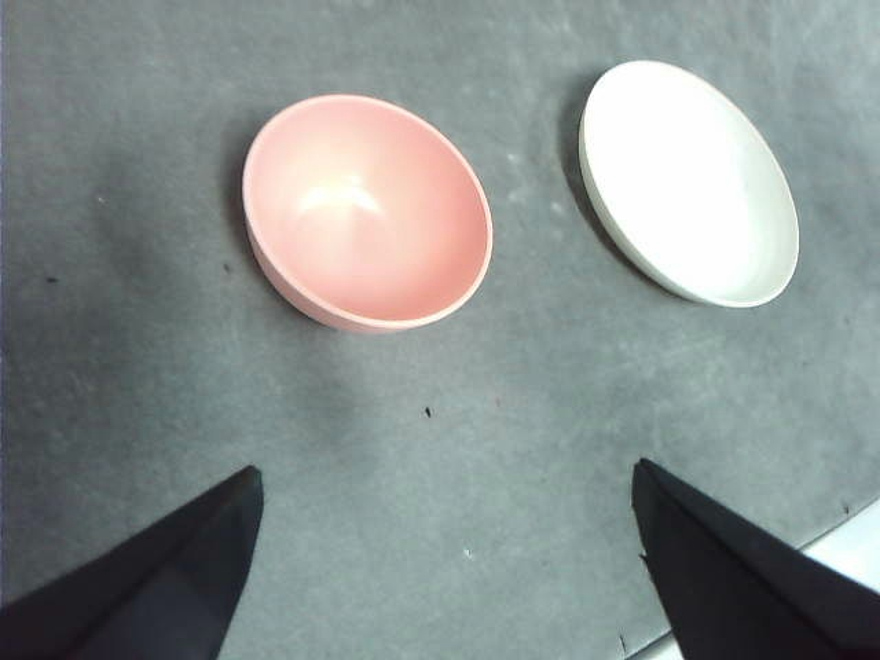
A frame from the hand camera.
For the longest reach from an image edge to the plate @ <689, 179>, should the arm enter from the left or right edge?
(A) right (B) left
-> B
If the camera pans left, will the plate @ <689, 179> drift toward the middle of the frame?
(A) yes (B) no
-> B
